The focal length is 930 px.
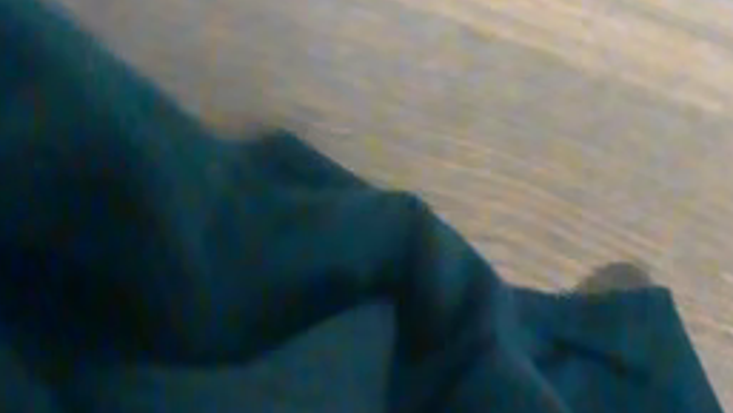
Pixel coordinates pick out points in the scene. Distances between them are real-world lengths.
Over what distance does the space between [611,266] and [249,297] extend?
0.434 feet

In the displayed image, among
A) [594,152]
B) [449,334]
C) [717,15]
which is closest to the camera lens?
[449,334]

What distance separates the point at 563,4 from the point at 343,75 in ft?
0.323

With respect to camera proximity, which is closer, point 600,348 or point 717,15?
point 600,348

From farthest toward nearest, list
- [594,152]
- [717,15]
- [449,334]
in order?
[717,15] → [594,152] → [449,334]

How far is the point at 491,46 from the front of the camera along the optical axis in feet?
1.257

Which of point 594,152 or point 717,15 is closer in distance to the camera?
point 594,152

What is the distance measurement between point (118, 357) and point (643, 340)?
0.177 meters

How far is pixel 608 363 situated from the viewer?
0.320 m

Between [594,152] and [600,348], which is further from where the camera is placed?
[594,152]

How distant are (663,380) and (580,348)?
0.033 metres

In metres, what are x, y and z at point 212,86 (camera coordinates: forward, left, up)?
(0.371, 0.054, 0.043)

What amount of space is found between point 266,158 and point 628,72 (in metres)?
0.151

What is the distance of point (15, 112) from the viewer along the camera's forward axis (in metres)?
0.352

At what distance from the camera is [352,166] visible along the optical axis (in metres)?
0.358

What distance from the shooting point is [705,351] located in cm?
33.0

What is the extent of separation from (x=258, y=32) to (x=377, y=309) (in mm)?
123

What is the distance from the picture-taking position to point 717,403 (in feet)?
1.049

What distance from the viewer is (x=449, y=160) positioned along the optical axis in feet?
1.184

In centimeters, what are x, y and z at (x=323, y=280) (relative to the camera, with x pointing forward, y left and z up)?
(32.7, 1.3, -2.6)

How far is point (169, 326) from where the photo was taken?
12.29 inches

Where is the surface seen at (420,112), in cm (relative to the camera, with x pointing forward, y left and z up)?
(36.9, -2.3, 3.6)

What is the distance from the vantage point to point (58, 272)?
1.060 ft
